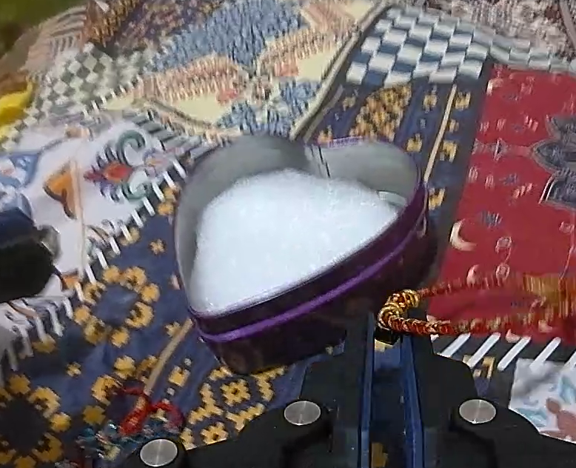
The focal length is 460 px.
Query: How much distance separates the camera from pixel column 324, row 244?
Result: The camera is 16.2 cm from pixel column 324, row 244.
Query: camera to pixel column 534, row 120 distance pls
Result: Maybe 20.5 cm.
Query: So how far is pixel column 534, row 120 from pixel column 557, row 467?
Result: Somewhere around 19.4 cm.
